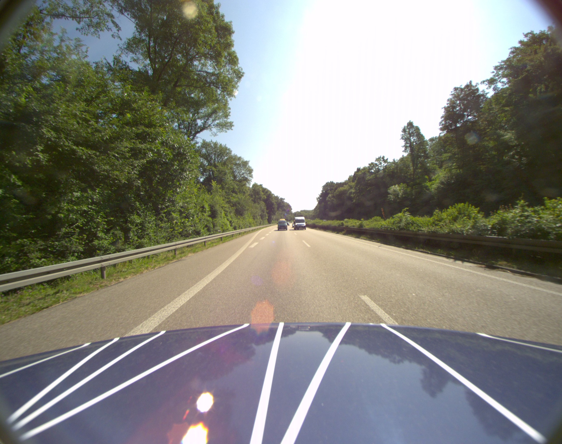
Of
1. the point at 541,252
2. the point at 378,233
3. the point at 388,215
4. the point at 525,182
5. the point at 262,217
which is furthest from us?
the point at 262,217

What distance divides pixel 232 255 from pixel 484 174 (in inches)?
1270

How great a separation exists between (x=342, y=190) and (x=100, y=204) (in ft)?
232

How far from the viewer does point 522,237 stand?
18.5 ft

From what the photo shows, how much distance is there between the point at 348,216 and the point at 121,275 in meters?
69.5

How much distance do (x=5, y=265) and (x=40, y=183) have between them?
233 cm

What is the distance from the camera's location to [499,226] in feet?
20.9

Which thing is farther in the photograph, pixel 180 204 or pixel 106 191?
pixel 180 204

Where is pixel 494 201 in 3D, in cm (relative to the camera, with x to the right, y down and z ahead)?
(2452, -260, 2278)

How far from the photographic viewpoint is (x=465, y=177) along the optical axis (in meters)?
26.3

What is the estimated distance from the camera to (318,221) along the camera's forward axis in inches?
1653

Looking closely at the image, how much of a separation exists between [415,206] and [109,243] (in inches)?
1632

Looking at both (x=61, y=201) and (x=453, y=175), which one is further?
(x=453, y=175)

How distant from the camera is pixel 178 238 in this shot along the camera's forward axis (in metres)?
13.3

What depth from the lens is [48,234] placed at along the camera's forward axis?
6409 mm

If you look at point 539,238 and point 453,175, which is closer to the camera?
point 539,238

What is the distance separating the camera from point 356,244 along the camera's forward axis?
1309cm

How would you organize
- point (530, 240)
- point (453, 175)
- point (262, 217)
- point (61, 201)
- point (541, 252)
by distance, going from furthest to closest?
point (262, 217) → point (453, 175) → point (61, 201) → point (530, 240) → point (541, 252)

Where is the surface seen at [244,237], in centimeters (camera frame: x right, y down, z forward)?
(-422, 152, 2240)

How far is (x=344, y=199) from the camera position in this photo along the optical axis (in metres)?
70.5

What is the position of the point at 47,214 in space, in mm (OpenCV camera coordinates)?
(-6931, -284, 5826)

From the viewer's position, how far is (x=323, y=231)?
30.3 meters

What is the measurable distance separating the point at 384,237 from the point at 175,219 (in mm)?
14823
